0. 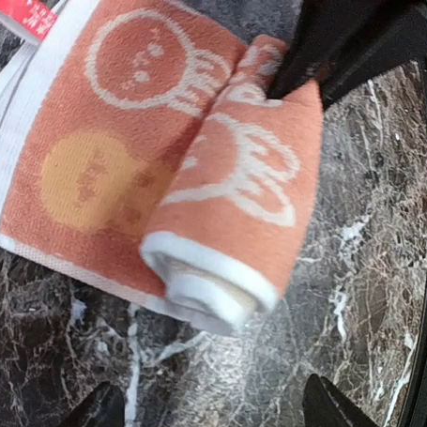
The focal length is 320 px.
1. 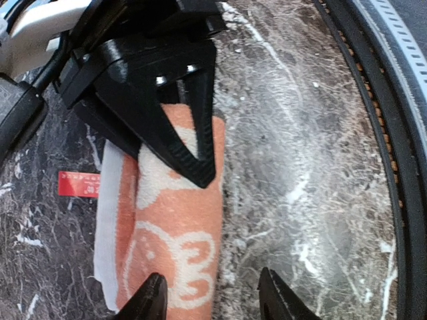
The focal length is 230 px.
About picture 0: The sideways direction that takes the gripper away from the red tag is right.
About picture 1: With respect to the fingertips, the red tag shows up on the left side of the frame.
